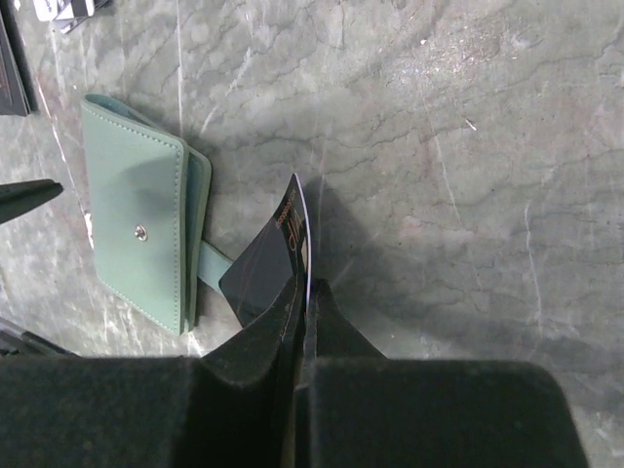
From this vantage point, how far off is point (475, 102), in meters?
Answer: About 0.106m.
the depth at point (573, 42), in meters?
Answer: About 0.089m.
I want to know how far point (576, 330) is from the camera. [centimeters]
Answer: About 10.9cm.
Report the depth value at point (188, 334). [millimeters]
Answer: About 242mm.
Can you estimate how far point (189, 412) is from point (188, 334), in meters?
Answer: About 0.221m.
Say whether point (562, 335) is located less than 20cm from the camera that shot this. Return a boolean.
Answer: True
